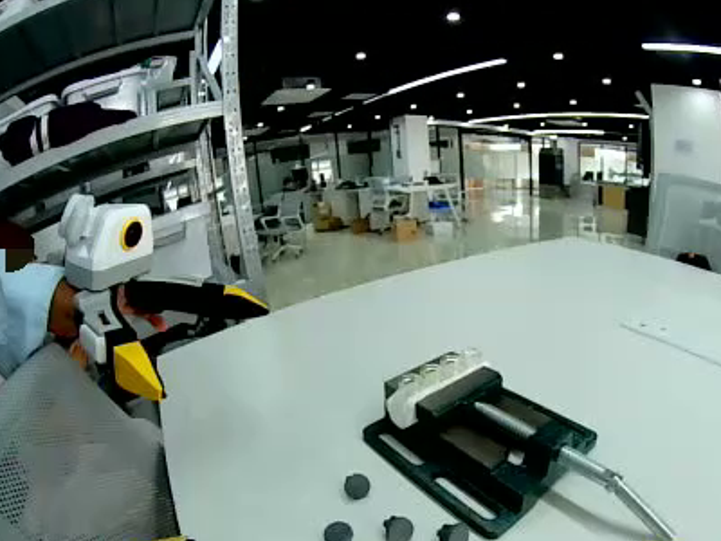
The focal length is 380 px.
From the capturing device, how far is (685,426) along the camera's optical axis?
227mm

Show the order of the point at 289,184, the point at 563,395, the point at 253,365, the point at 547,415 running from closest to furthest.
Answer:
the point at 547,415, the point at 563,395, the point at 253,365, the point at 289,184

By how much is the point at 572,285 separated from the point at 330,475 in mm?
576

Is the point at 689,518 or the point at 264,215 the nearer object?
the point at 689,518

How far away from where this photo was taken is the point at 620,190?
463.8cm

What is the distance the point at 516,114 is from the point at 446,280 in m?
5.750

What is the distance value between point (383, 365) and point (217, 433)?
198mm

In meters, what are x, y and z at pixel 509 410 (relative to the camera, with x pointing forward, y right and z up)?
(0.268, 0.117, -0.108)

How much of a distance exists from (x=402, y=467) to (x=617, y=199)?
19.602 ft

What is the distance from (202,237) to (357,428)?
3.358 ft

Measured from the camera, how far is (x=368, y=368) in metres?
0.417

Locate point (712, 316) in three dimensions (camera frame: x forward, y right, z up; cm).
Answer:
(43.9, 59.1, -3.8)

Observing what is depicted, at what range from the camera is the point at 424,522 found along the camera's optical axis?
0.202 meters

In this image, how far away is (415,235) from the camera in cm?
475.1

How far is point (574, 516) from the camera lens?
178 mm

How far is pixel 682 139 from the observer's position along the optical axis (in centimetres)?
326.8

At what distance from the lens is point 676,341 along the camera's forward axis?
14.87 inches

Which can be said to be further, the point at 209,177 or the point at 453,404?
the point at 209,177

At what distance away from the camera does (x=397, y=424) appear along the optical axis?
27.6 cm

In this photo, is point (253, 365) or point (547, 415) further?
point (253, 365)

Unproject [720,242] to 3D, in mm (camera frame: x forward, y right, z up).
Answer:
(709, 973, 155)

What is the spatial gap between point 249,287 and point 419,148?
5.123 m

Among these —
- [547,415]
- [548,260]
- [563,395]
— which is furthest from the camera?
[548,260]
